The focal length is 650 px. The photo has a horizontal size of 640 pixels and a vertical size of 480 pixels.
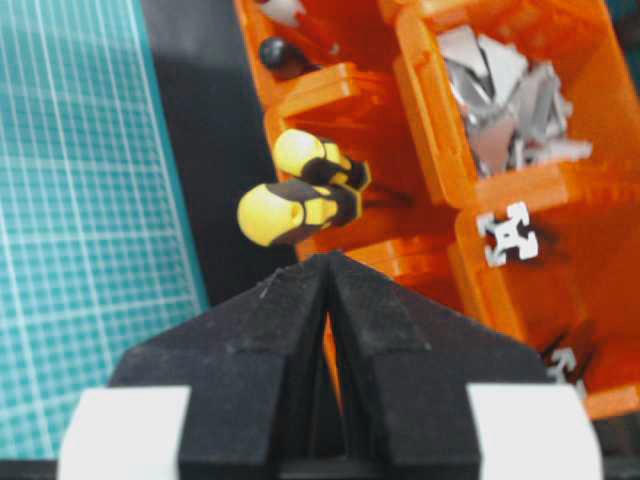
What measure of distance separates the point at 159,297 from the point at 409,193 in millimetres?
198

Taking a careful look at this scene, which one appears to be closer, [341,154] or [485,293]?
[485,293]

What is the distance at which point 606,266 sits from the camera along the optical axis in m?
0.373

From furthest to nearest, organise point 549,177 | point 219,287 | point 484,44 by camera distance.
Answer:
point 219,287
point 484,44
point 549,177

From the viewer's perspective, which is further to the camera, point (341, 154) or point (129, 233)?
point (129, 233)

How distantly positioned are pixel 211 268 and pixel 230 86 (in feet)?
0.570

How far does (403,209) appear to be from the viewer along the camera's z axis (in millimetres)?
483

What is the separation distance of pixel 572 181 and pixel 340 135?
0.172m

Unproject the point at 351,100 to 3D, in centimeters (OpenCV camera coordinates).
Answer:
(2.0, -8.6, 37.6)

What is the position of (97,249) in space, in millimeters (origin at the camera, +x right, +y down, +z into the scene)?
(-146, 0, 432)

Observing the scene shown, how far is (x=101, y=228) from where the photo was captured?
0.440 meters

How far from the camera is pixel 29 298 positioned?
386 millimetres

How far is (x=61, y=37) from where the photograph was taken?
0.460 meters

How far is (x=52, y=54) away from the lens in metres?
0.450

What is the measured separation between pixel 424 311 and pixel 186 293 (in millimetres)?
397

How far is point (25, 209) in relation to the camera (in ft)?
1.318

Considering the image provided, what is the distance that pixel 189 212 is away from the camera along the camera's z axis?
1.657 ft

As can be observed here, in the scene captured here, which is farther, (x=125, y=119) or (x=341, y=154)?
(x=125, y=119)

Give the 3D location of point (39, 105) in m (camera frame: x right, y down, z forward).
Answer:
(-0.184, -0.095, 0.431)

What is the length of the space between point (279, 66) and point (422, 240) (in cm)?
13.2

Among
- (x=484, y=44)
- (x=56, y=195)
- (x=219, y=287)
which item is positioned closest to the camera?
(x=484, y=44)

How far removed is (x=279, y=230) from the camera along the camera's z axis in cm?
29.4

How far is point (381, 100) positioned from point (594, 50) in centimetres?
12.3
